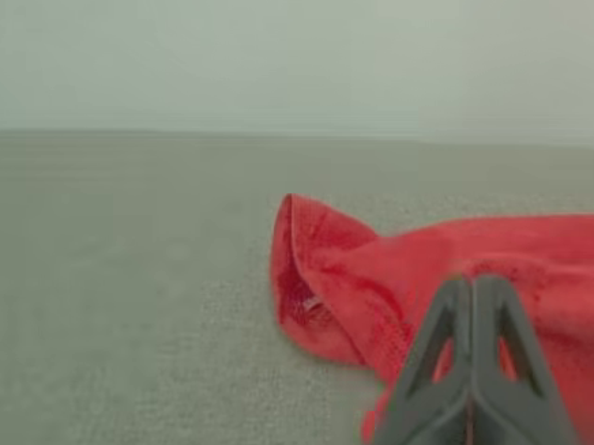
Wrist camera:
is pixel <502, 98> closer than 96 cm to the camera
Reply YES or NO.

YES

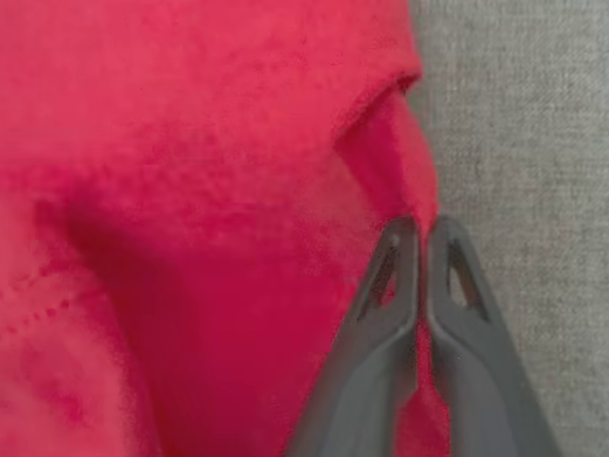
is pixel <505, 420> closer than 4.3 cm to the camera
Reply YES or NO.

NO

